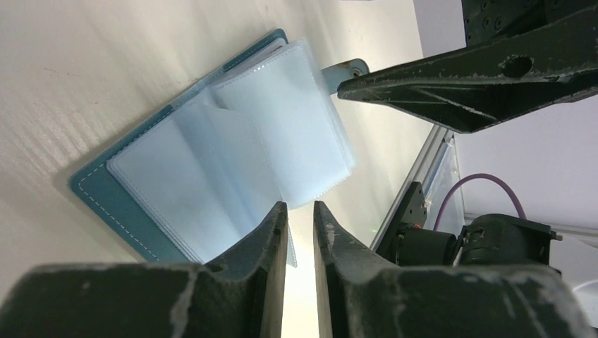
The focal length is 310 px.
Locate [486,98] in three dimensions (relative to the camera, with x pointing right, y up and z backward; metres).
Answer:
(0.090, 0.035, -0.149)

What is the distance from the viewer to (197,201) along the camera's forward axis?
0.16 metres

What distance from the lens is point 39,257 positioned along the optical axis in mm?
117

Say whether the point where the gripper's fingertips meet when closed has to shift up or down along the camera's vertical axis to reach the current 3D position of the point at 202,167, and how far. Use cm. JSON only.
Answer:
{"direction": "up", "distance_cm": 2.0}

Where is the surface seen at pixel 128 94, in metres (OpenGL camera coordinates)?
(-0.081, 0.035, -0.139)

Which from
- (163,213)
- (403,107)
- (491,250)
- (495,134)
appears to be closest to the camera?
(163,213)

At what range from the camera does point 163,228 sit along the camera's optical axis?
0.15 metres

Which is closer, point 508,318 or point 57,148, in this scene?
point 508,318

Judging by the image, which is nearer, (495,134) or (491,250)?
(491,250)

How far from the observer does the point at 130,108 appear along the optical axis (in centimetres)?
14.0

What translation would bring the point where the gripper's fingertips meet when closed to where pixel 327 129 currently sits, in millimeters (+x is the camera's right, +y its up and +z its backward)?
(17, 44, -42)

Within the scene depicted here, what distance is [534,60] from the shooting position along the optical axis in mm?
109

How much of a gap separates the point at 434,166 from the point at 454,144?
0.432ft

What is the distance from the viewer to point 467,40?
0.579 ft

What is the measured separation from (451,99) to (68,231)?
181 millimetres

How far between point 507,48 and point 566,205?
1.992 feet

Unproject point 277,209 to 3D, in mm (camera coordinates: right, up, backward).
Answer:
(-11, -17, -129)

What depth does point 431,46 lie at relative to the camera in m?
0.43

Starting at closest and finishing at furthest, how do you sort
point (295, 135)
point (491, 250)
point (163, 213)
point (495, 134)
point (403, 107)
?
point (163, 213), point (403, 107), point (295, 135), point (491, 250), point (495, 134)

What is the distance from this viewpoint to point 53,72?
0.12 meters

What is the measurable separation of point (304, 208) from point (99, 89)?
0.16 meters

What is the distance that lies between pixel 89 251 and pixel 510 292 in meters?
0.15

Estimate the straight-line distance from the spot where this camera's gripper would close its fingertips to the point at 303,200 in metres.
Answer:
0.05

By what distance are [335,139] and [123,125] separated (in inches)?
4.61

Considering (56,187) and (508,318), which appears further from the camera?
(56,187)

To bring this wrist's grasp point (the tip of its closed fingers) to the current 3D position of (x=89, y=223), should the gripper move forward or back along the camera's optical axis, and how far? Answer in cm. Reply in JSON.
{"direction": "back", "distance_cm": 2.0}

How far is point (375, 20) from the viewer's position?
1.040ft
